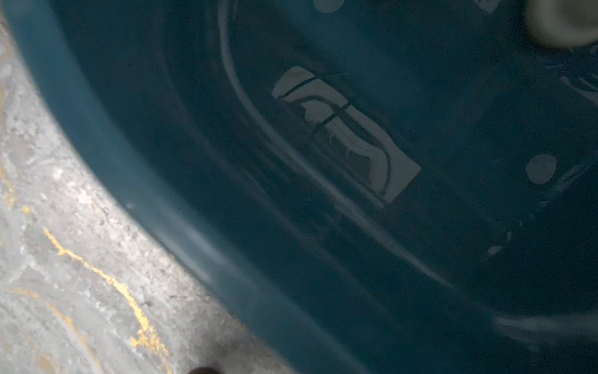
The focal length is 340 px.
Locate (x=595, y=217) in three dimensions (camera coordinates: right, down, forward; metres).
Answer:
(0.072, 0.008, 0.108)

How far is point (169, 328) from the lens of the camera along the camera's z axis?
0.333 feet

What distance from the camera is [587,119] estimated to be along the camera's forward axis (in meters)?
0.106

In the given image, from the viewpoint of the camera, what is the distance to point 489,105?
0.338ft

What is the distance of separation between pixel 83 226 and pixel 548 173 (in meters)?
0.129

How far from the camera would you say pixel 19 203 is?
0.092 meters

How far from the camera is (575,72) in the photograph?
0.105 metres

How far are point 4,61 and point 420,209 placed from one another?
0.126 m

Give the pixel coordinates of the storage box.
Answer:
(426, 299)

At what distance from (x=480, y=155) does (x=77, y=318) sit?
127mm

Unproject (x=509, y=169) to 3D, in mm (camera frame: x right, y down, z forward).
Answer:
(51, -3, 105)

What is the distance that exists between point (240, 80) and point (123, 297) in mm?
72

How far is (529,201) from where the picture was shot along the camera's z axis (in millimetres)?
106

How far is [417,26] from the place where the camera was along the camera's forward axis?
0.324 ft

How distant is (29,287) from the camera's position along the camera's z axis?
0.310 feet
